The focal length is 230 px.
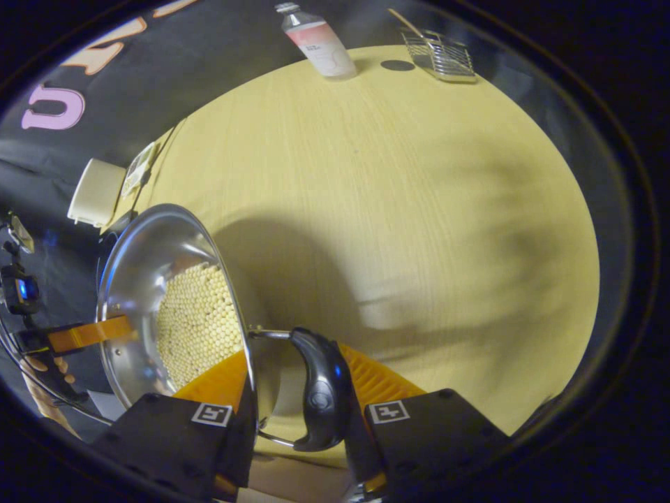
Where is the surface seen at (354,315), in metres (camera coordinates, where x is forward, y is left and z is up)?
(0.146, -0.014, -0.049)

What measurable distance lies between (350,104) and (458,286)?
0.699ft

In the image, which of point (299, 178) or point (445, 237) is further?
point (299, 178)

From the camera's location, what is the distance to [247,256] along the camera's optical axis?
0.182 metres

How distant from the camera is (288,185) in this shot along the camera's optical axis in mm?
185

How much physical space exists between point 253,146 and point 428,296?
0.236m

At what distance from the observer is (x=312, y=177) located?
179 mm

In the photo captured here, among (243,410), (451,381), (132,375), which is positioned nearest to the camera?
(243,410)

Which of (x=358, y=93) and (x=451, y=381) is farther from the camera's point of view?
(x=358, y=93)

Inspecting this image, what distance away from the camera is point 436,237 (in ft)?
0.463

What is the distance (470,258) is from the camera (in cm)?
13.1

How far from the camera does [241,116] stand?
0.239 metres

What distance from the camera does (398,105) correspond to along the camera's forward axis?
0.169 meters

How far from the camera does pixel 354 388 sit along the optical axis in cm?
8.8

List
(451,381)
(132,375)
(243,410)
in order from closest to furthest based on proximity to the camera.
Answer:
1. (243,410)
2. (451,381)
3. (132,375)

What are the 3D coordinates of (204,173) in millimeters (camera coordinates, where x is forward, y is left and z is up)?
(230, 158, 114)

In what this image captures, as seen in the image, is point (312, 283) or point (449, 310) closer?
point (449, 310)

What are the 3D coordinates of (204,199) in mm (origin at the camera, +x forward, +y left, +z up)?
(218, 146, 70)

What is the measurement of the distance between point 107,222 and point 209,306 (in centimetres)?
50.4

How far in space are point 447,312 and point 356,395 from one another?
83mm

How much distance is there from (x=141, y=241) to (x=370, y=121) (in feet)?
0.878

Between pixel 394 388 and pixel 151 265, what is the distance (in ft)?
0.870

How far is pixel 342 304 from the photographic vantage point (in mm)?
150
